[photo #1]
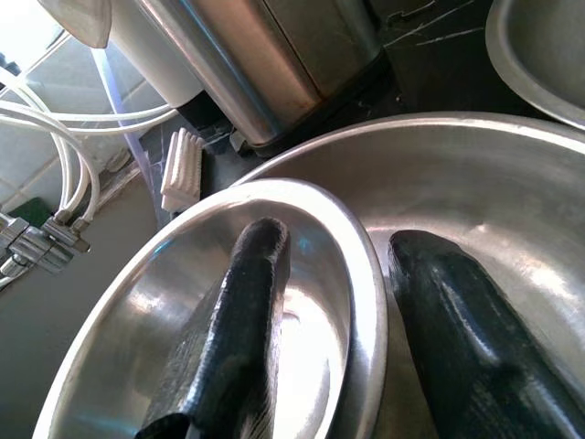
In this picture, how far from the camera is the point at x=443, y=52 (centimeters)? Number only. 21.1
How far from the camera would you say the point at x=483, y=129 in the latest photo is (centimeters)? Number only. 11.7
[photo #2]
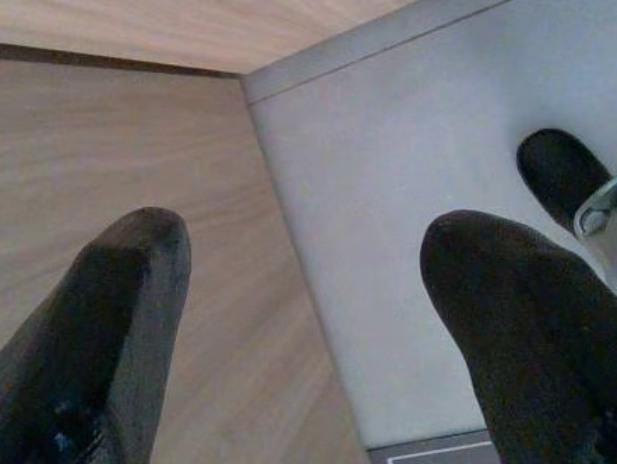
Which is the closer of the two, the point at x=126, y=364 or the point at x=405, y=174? point at x=126, y=364
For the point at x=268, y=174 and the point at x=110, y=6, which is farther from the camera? point at x=268, y=174
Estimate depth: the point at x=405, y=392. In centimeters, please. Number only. 74.7
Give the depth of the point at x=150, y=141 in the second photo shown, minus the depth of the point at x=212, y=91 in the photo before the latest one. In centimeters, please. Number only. 26.7
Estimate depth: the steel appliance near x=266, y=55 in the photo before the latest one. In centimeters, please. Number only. 20.7
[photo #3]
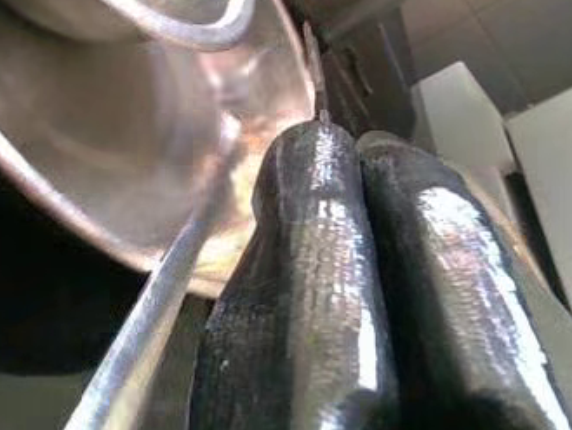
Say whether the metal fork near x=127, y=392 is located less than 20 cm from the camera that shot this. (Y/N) Y
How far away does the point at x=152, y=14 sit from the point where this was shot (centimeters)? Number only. 14.9
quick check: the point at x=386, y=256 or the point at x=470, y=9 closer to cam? point at x=386, y=256
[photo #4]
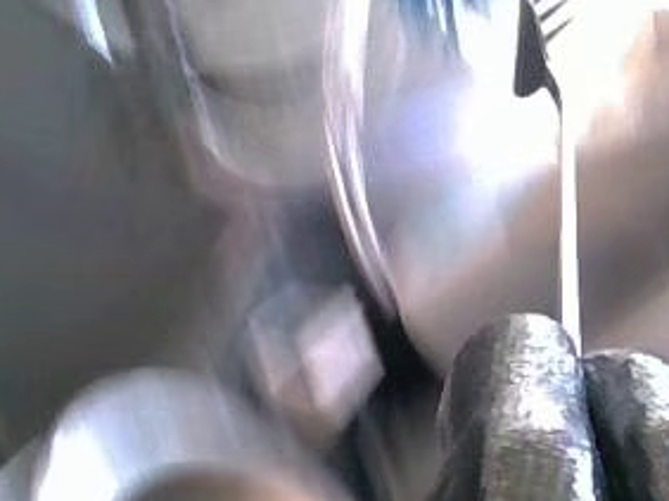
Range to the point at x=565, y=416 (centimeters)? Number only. 7.2
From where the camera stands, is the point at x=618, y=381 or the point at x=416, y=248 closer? point at x=618, y=381
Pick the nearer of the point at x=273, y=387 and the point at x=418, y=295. point at x=273, y=387
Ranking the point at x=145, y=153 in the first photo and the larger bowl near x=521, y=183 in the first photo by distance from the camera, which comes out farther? point at x=145, y=153 in the first photo
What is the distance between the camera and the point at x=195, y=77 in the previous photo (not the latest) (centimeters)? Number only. 23.5
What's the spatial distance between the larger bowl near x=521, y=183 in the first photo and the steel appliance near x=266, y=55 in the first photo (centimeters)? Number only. 15.2
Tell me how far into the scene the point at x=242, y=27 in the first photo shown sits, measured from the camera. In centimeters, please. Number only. 19.8
